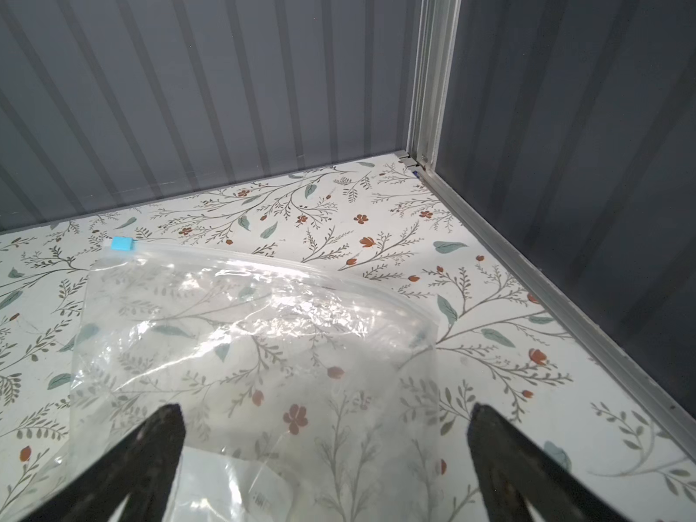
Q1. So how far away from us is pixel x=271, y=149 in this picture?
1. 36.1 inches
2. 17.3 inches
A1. 2. 17.3 inches

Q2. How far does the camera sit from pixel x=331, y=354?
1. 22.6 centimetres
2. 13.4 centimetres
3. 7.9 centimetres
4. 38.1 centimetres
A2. 1. 22.6 centimetres

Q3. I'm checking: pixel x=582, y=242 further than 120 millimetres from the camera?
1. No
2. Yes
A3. 2. Yes

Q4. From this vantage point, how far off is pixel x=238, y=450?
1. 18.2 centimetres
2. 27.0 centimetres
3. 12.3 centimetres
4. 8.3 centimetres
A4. 1. 18.2 centimetres

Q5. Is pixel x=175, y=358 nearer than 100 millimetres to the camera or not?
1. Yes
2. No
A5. 2. No

